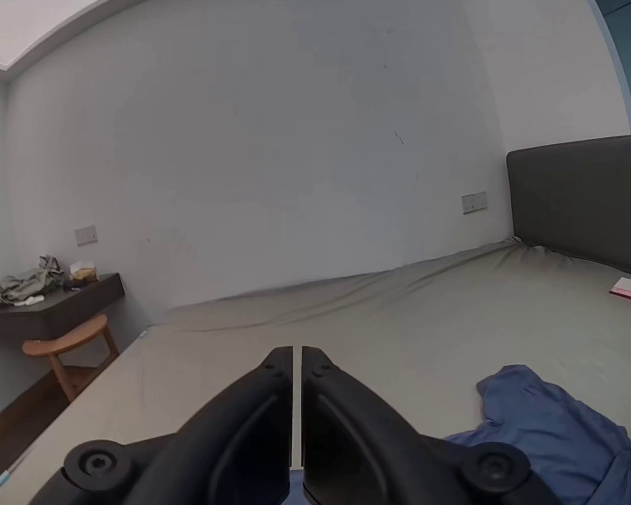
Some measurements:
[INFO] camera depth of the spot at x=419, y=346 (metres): 0.74
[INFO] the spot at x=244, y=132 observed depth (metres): 1.24
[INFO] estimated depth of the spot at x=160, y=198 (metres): 1.28
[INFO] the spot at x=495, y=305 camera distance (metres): 0.83
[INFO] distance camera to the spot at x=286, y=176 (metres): 1.30
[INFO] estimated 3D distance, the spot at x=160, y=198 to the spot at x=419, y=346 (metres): 1.32
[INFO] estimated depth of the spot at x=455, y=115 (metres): 1.28
